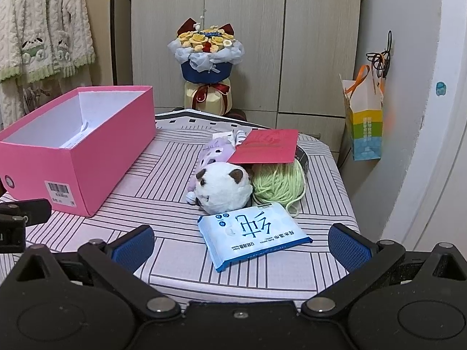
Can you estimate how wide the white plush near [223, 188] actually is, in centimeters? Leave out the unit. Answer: 7.5
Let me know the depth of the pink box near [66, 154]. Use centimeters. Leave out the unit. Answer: 28.3
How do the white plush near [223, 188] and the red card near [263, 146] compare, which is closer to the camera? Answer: white plush
